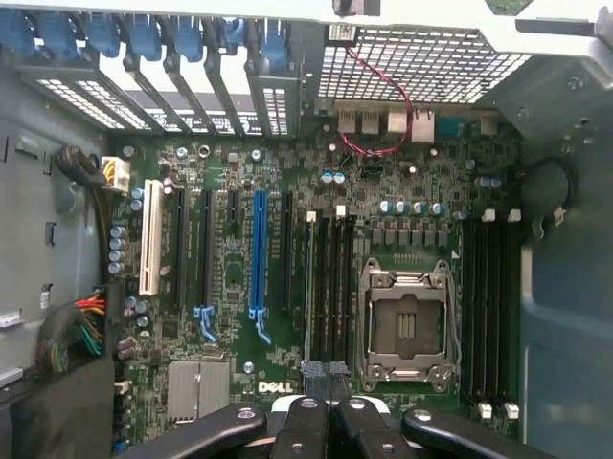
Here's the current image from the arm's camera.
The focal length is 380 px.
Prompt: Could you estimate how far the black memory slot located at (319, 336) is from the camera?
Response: 293 mm

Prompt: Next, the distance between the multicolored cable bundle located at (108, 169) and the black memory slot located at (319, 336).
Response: 199 mm

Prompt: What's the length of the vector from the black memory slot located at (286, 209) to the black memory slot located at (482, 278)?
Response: 165 mm

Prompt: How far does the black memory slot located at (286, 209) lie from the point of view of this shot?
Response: 292 mm

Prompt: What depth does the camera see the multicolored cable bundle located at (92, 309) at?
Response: 258 mm

